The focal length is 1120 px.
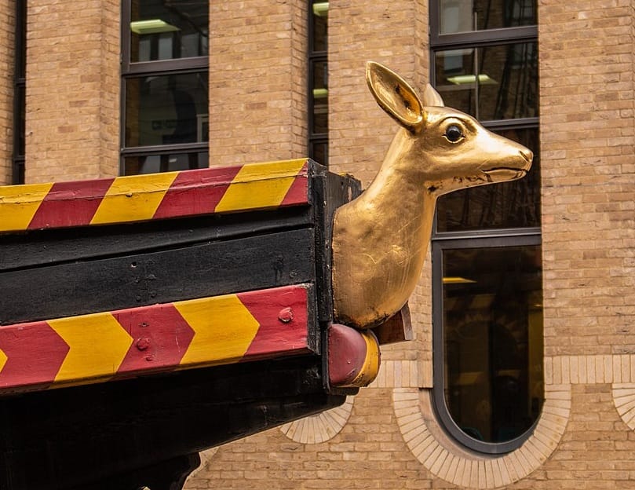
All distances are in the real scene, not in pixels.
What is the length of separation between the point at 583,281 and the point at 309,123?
9.95 ft

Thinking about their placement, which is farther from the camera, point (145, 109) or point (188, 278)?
point (145, 109)

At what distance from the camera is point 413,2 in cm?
995

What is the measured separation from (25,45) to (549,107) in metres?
5.67

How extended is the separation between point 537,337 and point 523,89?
2.22 meters

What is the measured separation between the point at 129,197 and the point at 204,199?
0.86 feet

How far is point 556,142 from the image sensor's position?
30.8ft

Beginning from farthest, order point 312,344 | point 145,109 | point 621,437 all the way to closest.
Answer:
point 145,109 > point 621,437 > point 312,344

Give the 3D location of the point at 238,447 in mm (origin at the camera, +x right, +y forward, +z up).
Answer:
(-695, 9828, -1779)

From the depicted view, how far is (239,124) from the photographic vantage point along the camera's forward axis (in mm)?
10367

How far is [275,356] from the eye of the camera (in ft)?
11.9

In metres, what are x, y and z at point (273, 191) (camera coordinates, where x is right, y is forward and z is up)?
(-0.15, 3.71, 0.18)

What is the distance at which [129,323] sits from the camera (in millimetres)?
3727

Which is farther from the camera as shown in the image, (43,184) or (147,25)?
(147,25)

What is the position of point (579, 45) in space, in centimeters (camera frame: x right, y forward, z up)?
(221, 943, 167)

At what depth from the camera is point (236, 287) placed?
147 inches

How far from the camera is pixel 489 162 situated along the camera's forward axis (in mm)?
4043

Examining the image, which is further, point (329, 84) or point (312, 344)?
point (329, 84)

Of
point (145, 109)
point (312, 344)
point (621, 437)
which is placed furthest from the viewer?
point (145, 109)

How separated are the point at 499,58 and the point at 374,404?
327 centimetres

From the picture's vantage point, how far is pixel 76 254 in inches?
152

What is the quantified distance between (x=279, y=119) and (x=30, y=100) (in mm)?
2660

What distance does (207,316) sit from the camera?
12.0ft
